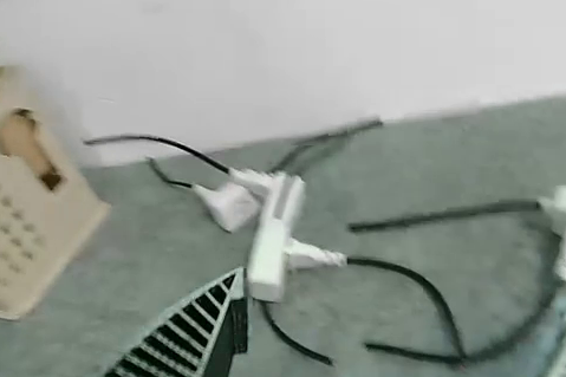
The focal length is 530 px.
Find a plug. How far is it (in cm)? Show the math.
Pixel: (231, 205)
Edge pixels: (209, 211), (242, 188)
Apparent span = sqrt((242 - 209)^2 + (211 - 188)^2) = 40 px
True span ≈ 3.3 cm
Distance from the camera = focal length * true span / apparent span = 530 * 3.3 / 40 = 43.7 cm
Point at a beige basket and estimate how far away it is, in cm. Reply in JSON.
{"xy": [0, 231], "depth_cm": 42.1}
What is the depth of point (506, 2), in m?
0.40
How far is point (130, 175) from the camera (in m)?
0.56
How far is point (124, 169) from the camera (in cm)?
57.9
